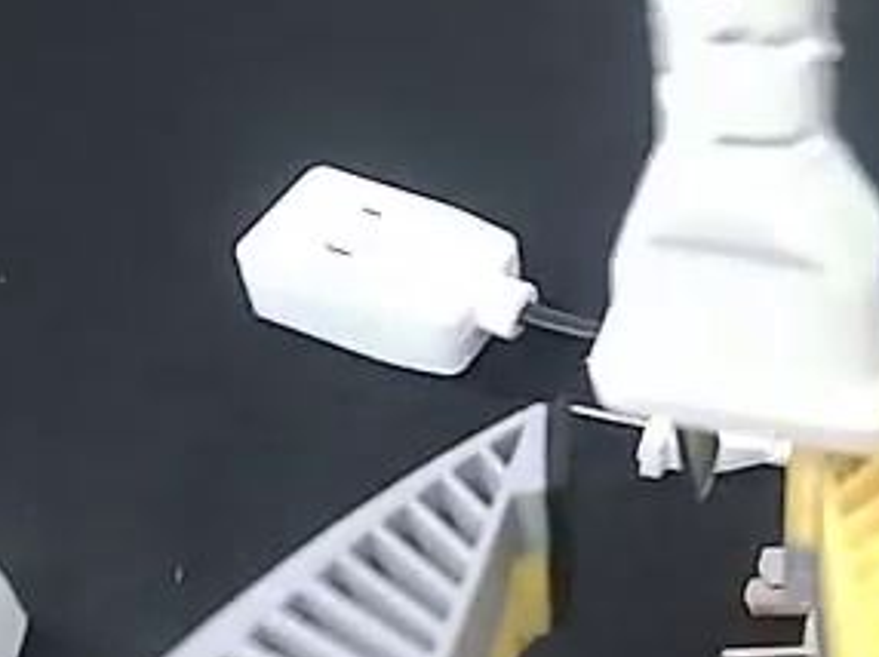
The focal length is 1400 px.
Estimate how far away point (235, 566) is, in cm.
23.6
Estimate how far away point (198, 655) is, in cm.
9.3
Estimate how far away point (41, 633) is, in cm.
22.6
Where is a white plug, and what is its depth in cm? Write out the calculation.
Position in the image: (364, 268)
Edges: (252, 229), (521, 318)
Span in pixels = sqrt((521 - 252)^2 + (318 - 229)^2) = 283 px
Real span: about 5.6 cm
Depth = focal length * real span / span in pixels = 1400 * 5.6 / 283 = 27.7 cm
